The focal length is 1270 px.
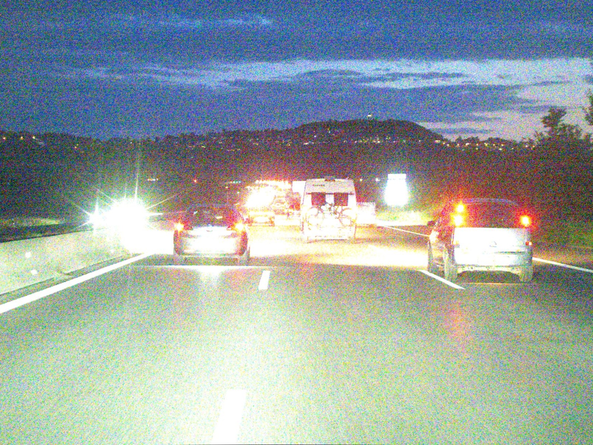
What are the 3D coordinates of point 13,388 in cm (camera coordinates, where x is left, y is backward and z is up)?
(229, -1022, -133)

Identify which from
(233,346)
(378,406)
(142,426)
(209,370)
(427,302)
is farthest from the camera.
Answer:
(427,302)

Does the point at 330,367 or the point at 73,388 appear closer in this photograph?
the point at 73,388

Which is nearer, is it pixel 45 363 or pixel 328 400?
pixel 328 400

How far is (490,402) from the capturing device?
32.1ft

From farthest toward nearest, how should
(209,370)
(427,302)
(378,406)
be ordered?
(427,302) > (209,370) > (378,406)

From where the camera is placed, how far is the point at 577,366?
39.2ft

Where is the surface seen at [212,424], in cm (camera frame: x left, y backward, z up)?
(57, -870, -138)

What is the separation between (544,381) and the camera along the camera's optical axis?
35.9ft

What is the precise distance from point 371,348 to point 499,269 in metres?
10.1

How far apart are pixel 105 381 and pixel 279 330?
4.58m

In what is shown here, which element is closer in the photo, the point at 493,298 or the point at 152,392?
the point at 152,392

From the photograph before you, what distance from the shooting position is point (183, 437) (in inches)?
322

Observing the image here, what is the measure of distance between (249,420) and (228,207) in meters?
20.5

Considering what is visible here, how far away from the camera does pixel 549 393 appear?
1031 cm

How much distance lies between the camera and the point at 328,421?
29.3ft

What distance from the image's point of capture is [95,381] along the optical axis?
35.2ft

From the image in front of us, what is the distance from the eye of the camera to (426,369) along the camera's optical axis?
11663 millimetres

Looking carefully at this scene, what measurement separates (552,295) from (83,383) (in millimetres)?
12138

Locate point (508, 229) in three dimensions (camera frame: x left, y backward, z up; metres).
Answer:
(-3.86, -23.18, -0.13)

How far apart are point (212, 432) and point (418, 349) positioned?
17.3ft

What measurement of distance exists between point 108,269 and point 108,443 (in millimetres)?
19614

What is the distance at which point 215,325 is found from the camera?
1546cm
